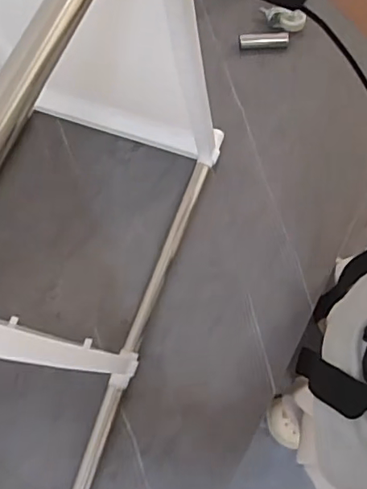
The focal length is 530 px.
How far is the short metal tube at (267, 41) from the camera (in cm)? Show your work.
Edges: (238, 43), (289, 40)
Physical span ≈ 7.7 cm
Span in the image = √((289 - 238)² + (43 - 40)²) = 51 px
Distance from the camera = focal length × physical span / span in the image = 530 × 7.7 / 51 = 80.0 cm
